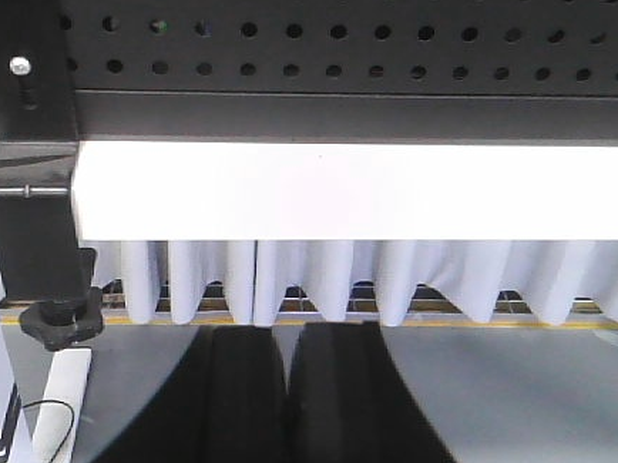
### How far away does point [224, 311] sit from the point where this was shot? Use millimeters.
1334 mm

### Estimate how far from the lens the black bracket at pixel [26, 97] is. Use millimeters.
246 mm

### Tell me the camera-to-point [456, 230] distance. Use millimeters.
280 mm

